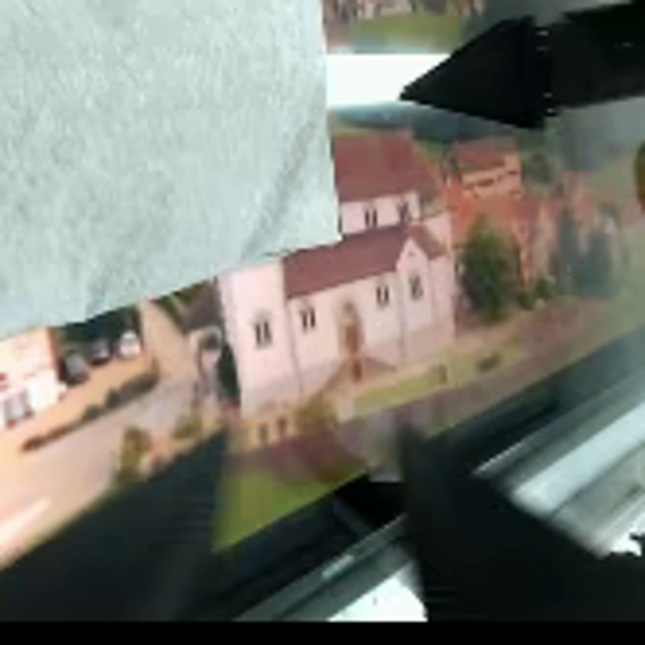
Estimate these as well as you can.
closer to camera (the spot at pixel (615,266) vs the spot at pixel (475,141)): the spot at pixel (475,141)
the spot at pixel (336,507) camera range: 23 inches
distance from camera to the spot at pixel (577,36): 23 inches
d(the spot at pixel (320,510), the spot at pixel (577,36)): 13 inches
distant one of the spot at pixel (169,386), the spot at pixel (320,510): the spot at pixel (320,510)
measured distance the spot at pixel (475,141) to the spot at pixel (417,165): 3 inches
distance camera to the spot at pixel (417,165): 25 inches
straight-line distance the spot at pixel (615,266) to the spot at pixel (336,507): 17 inches
